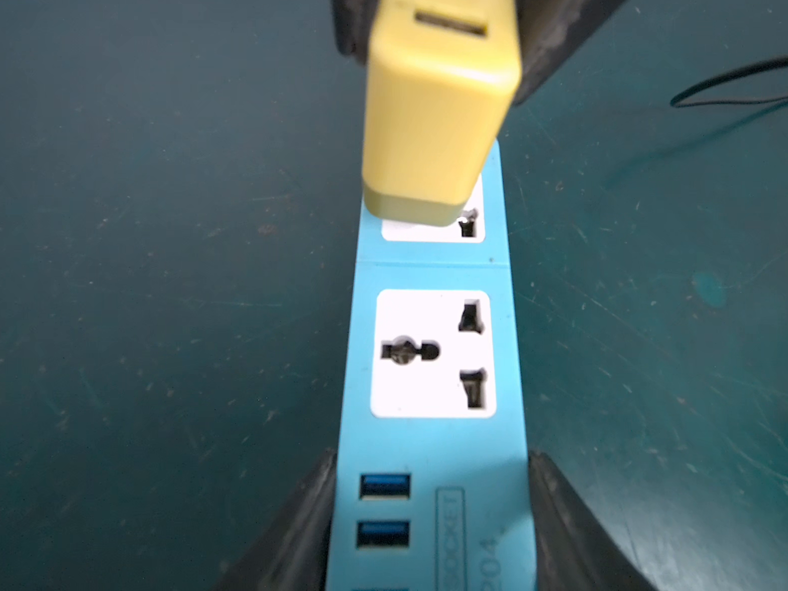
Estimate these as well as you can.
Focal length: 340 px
> How far does the strip at [429, 354] lie from the point of view of this shot? Don't use digits.
ten centimetres
> how far to strafe and how far to raise or lower to aim at the strip at [429, 354]
Don't use digits.
left: zero centimetres, up: three centimetres
